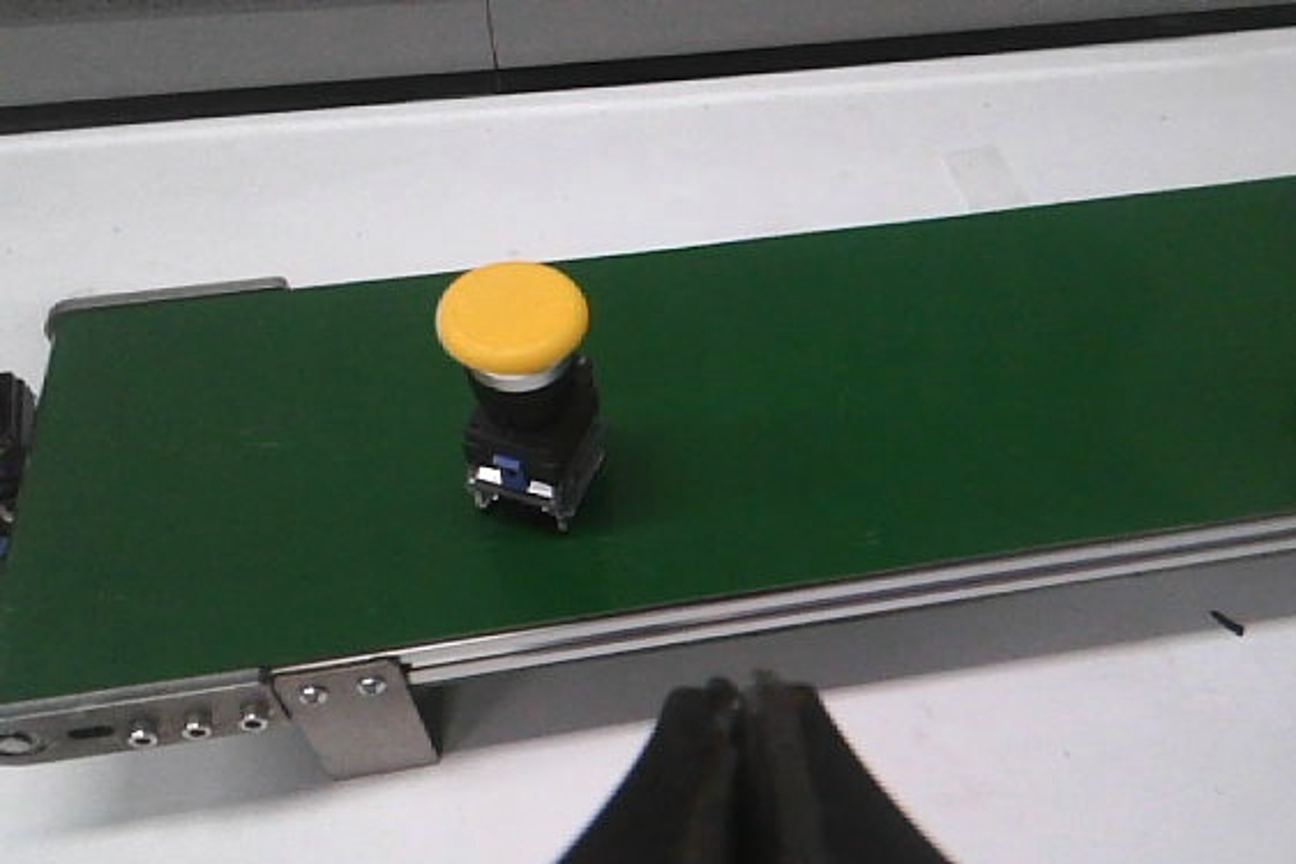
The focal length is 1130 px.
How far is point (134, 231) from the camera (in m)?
0.506
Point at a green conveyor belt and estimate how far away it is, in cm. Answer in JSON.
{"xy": [842, 404], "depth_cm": 36.9}
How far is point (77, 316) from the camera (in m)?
0.382
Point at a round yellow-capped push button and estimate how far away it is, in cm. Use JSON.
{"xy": [510, 316], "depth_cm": 28.3}
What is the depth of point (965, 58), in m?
0.600
